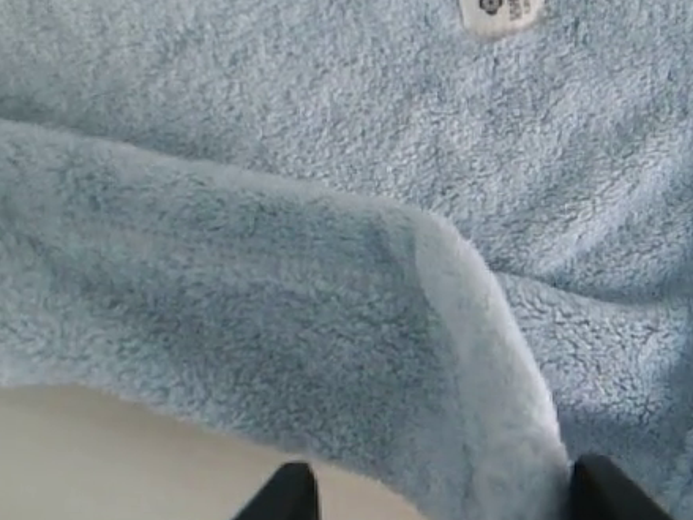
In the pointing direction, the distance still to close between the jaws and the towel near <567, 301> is ten centimetres.
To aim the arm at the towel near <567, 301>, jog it four centimetres to the right and zero centimetres up.
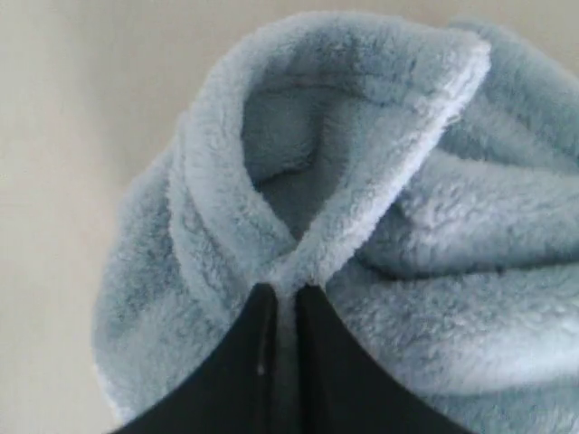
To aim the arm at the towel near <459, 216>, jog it five centimetres to the right and two centimetres up.
